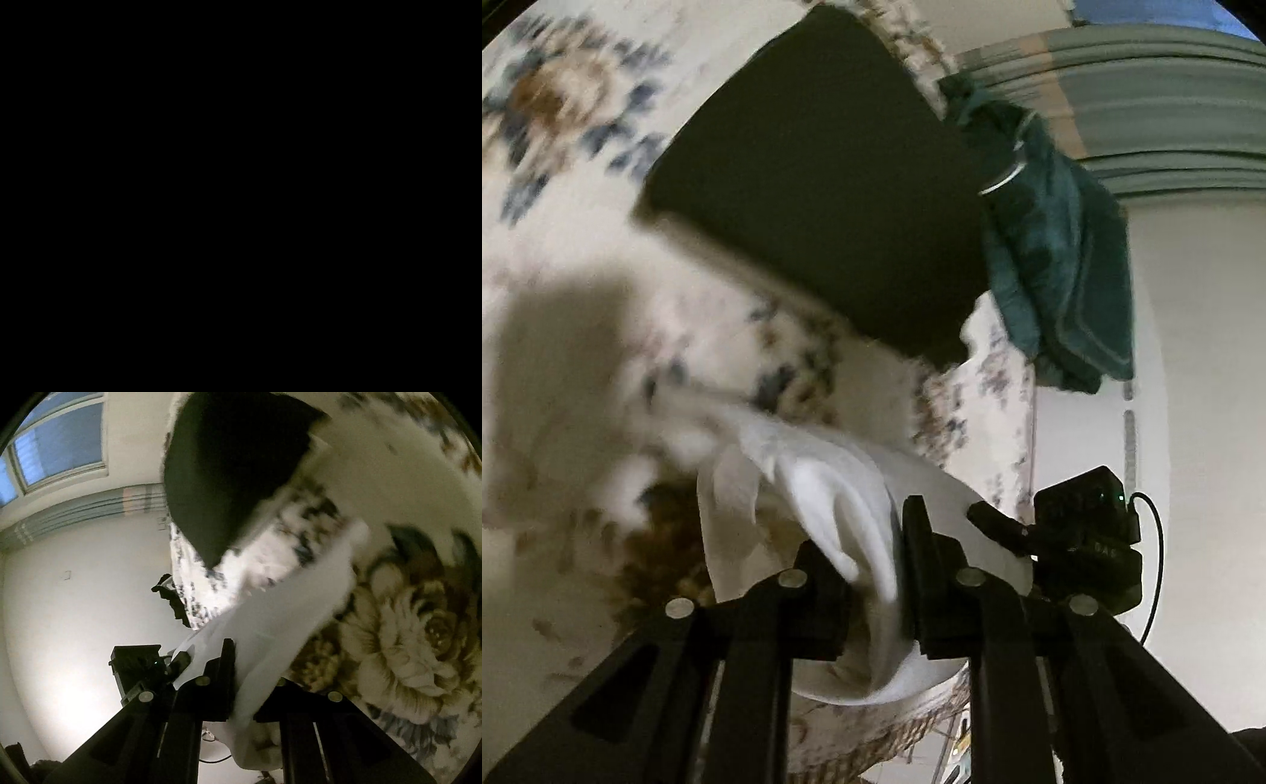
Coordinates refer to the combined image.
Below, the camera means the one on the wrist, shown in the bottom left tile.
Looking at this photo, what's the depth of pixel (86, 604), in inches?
Depth: 57.6 inches.
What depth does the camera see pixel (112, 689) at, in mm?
1435 millimetres or so.
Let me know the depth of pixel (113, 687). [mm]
I'd say 1453 millimetres.
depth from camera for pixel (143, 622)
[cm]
Looks like 173.6 centimetres.
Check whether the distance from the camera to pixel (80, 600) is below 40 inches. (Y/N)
N
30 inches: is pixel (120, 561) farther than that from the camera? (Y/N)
Y
